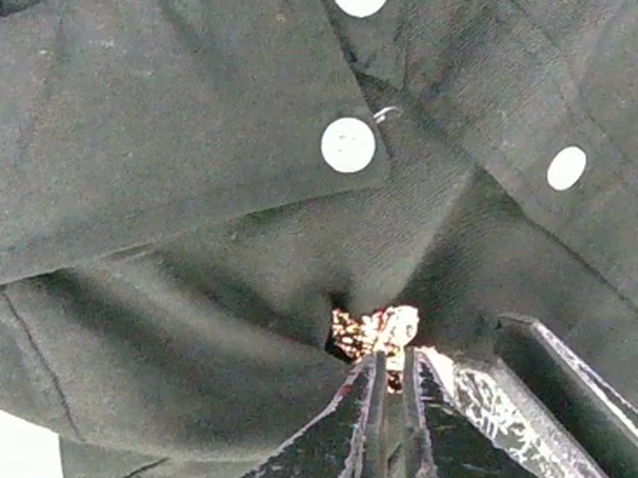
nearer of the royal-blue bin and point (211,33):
not in view
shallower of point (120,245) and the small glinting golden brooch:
point (120,245)
